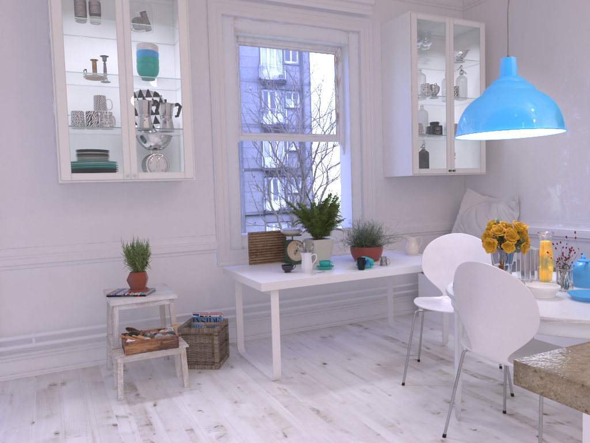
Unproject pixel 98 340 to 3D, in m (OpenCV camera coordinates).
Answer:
(-1.36, 0.82, 3.54)

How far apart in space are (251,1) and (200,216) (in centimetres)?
169

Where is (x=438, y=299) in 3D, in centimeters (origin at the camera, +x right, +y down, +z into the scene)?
(91, 49, 323)

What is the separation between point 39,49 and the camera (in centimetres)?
330

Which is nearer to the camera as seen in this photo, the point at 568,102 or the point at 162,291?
the point at 162,291

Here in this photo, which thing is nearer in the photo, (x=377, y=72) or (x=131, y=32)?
(x=131, y=32)

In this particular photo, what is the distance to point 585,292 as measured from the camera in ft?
7.70

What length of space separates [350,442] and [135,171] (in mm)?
2029

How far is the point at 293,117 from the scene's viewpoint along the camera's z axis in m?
4.28

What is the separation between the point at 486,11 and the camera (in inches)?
180

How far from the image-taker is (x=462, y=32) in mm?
4332

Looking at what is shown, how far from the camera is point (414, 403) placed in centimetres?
272

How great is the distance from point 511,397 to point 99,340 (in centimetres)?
265

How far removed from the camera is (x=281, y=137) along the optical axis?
13.8ft

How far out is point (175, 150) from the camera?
10.9ft

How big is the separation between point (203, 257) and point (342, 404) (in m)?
1.61

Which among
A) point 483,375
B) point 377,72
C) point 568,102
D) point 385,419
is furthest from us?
point 377,72

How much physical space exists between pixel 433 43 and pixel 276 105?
139 cm

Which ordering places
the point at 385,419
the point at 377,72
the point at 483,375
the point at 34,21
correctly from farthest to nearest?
the point at 377,72, the point at 34,21, the point at 483,375, the point at 385,419

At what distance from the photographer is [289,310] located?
4175 millimetres

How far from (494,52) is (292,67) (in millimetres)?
1816

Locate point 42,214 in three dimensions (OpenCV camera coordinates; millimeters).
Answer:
(-1658, -43, 3352)

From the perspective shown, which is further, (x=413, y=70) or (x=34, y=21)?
(x=413, y=70)
